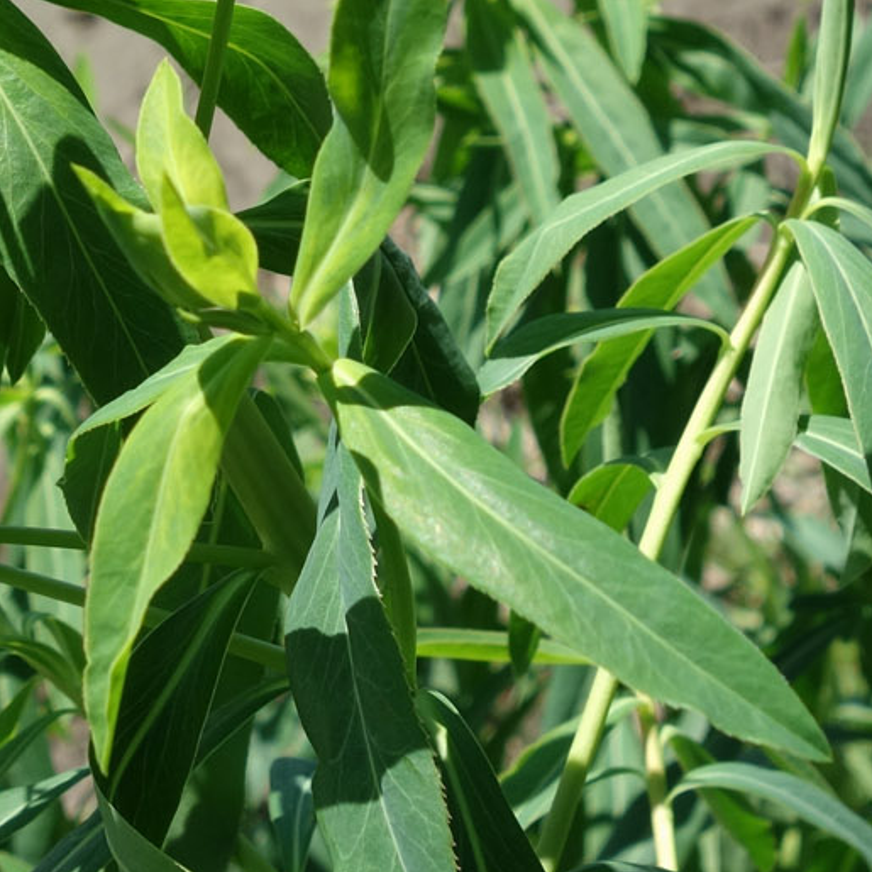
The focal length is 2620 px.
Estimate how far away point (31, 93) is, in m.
0.298
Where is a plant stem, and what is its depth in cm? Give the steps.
Location: (662, 529)
Opposite edges: (546, 867), (806, 170)
Size in the image = sqrt((806 - 546)**2 + (867 - 170)**2) = 744 px
Real size ~ 9.8 cm
Depth = focal length * real size / size in the image = 2620 * 9.8 / 744 = 34.5 cm
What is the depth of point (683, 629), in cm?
26.3
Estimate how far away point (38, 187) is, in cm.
29.8
